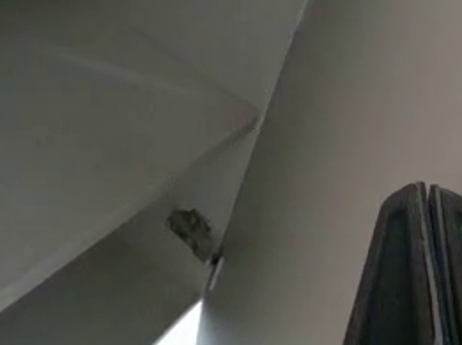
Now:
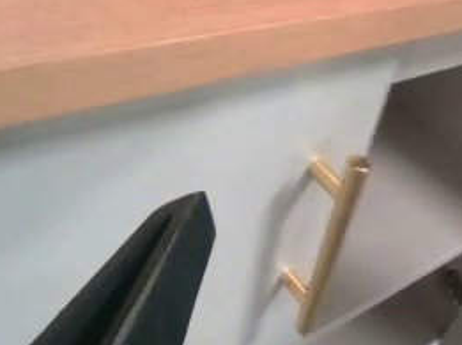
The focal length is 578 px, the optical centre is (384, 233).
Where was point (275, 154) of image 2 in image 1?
out of view
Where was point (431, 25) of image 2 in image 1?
out of view
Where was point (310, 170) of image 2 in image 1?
out of view
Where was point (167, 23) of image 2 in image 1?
out of view
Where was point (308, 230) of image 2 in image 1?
out of view
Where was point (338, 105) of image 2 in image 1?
out of view
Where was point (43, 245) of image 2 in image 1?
out of view
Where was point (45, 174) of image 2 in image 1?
out of view
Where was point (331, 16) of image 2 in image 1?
out of view
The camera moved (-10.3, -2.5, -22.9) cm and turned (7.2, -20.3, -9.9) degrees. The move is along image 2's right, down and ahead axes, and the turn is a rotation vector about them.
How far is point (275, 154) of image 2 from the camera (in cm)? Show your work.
Match in image 1: out of view, so can't triangulate
Estimated depth ≈ 25.8 cm
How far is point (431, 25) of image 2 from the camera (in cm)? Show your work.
Match in image 1: out of view, so can't triangulate
Estimated depth ≈ 24.0 cm
